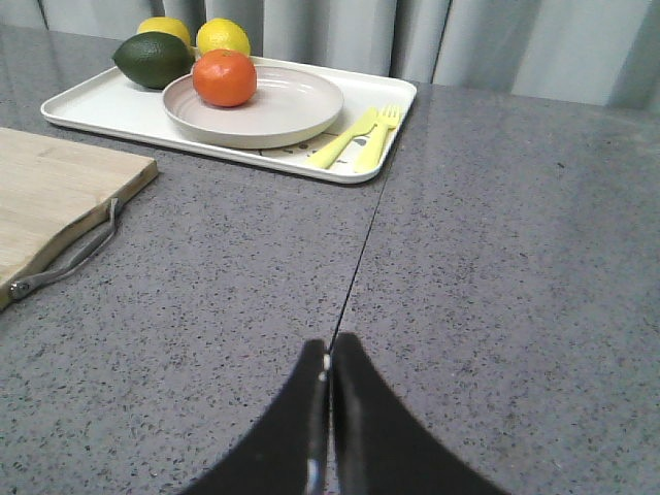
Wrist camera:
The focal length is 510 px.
Horizontal position check: is the wooden cutting board seen at (58, 183) right or left of the plate seen at (294, 105) in the image?
A) left
B) right
A
Is the orange seen at (223, 74) over 10cm across?
A) Yes
B) No
B
in the picture, is the orange seen at (223, 74) down or up relative to the wooden cutting board seen at (58, 183)?
A) down
B) up
B
Please say which way the tray seen at (108, 105) must be moved horizontally for it to be centred in this photo.
A) right
B) left
A
Taking the tray seen at (108, 105) as the fixed target, in which direction, right or left, must the orange seen at (223, 74) travel within the frame?
A) right
B) left
B
To reach the wooden cutting board seen at (58, 183), which vertical direction in the picture must the plate seen at (294, 105) travel?
A) down
B) up
A
Using the tray seen at (108, 105) as the origin, is the wooden cutting board seen at (58, 183) up or down along the image's vertical axis?
A) up
B) down
B
